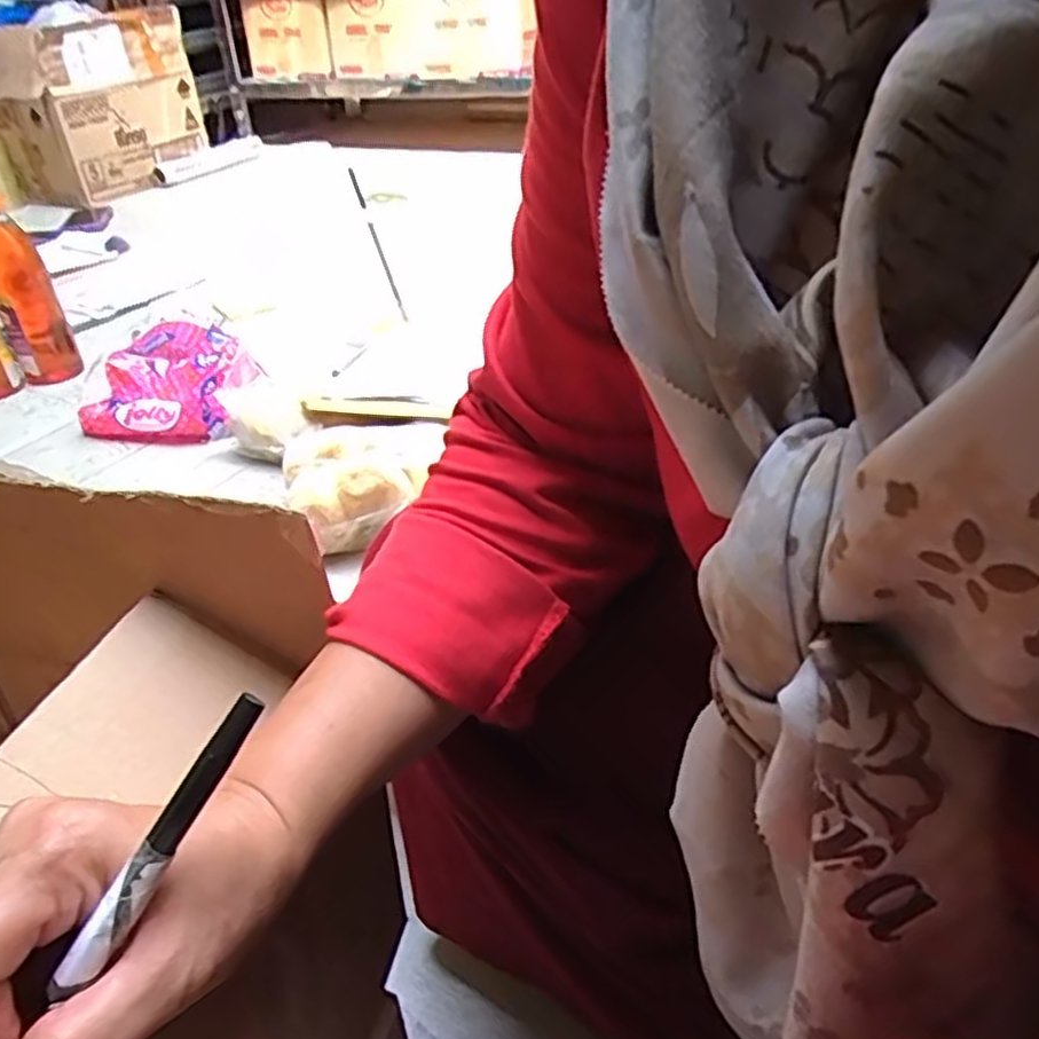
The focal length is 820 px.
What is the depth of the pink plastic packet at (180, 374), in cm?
85.5
